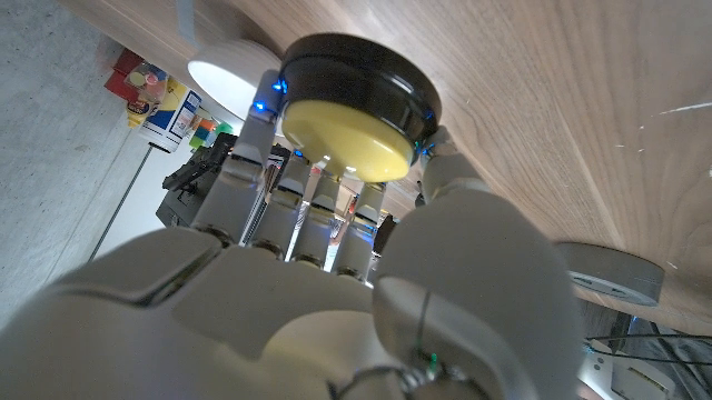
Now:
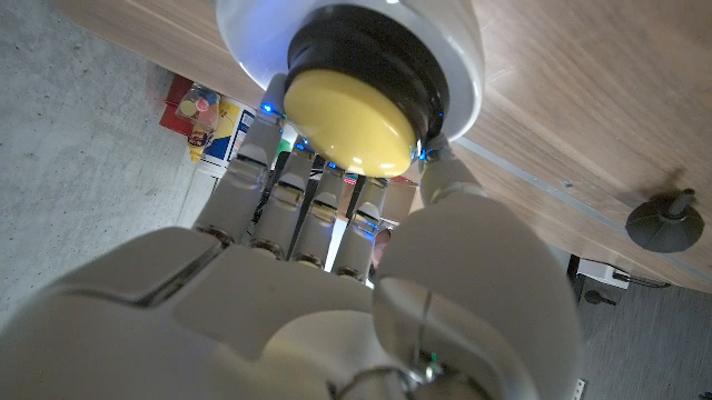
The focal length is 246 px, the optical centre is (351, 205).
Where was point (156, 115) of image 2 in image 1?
[100, 77]
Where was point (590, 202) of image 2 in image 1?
[409, 192]
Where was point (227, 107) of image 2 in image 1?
[175, 85]
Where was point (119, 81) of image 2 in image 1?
[75, 44]
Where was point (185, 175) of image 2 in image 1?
[116, 139]
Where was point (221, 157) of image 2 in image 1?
[164, 127]
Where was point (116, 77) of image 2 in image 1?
[73, 40]
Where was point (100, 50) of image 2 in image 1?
[66, 18]
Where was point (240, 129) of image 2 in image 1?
[185, 106]
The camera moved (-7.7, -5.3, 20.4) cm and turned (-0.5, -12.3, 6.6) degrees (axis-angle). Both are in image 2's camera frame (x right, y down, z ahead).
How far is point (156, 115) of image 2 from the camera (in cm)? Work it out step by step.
Match in image 1: (100, 77)
Lens distortion: small, but non-square pixels can throw off triangulation
Depth by eye ~ 68.9 cm
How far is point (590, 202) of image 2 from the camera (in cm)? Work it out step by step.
Match in image 1: (409, 192)
Lens distortion: small
Without the rotation = (409, 192) rotated by (0.5, 12.3, -6.6) degrees = (466, 178)
Disparity in x = 466 - 590 = -124 px
Pixels from centre = 466 - 351 = 115 px
Depth = (focal length * move right - pixels from centre * move ahead) / disparity = (246 * (-7.7) - 115 * 20.4) / (-124) = (-1894.2 - 2346) / (-124) = -4240.2 / (-124) = 34.2 cm
